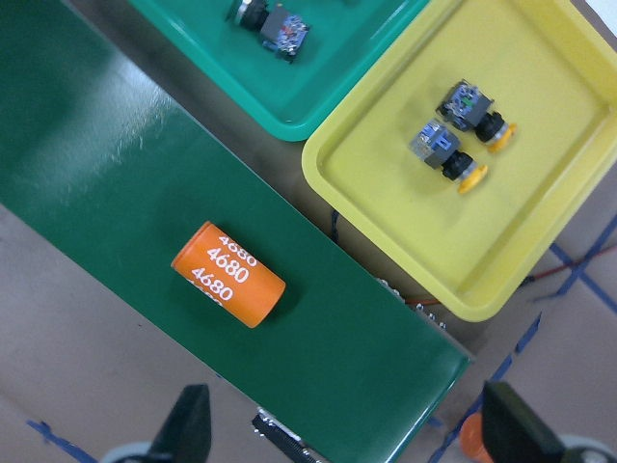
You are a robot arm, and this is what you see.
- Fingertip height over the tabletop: 30cm
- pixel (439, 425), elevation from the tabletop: 0cm
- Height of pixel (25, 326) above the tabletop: 0cm
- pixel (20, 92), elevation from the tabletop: 7cm
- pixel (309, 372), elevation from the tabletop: 7cm
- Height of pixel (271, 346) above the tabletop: 7cm
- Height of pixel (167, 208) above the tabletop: 7cm
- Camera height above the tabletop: 45cm
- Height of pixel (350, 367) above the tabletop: 7cm
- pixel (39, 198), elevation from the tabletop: 7cm
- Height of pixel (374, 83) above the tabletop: 3cm
